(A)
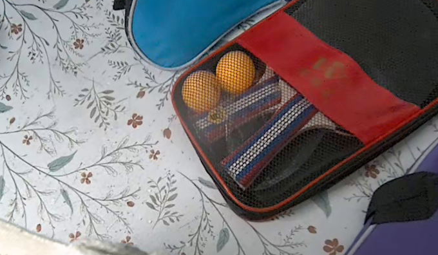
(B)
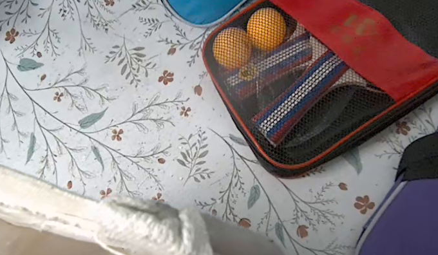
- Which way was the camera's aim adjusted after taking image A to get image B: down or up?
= down
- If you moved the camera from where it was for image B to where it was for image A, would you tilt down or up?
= up
